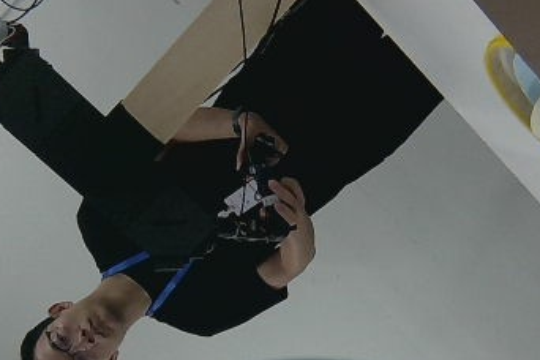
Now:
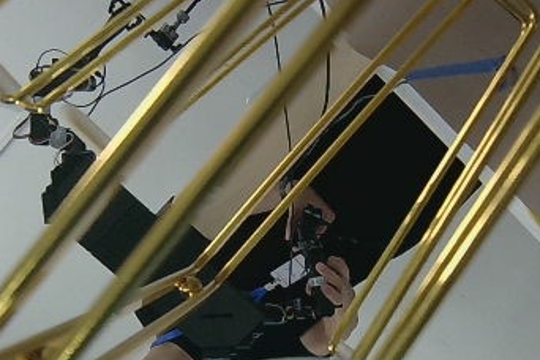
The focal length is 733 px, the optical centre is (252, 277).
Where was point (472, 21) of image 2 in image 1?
out of view
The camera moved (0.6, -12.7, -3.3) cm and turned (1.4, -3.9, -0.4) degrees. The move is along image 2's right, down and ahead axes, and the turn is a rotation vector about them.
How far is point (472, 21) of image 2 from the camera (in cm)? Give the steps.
In image 1: out of view, so can't triangulate
Estimated depth ≈ 36.7 cm
